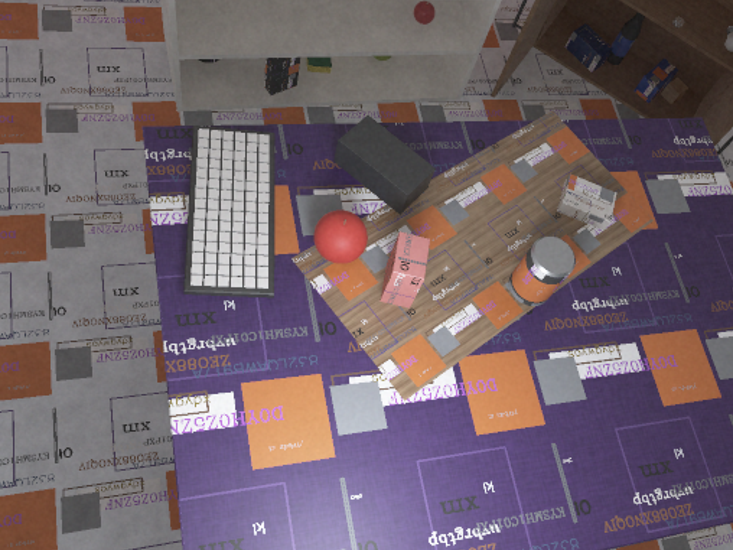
In this photo, of the box @ (x=586, y=202) and pixel (x=100, y=458), the more distant one is pixel (x=100, y=458).
Pixel (x=248, y=243) sits 116cm from the camera.
Of pixel (x=488, y=107) and the can @ (x=541, y=270), the one with the larger depth is pixel (x=488, y=107).
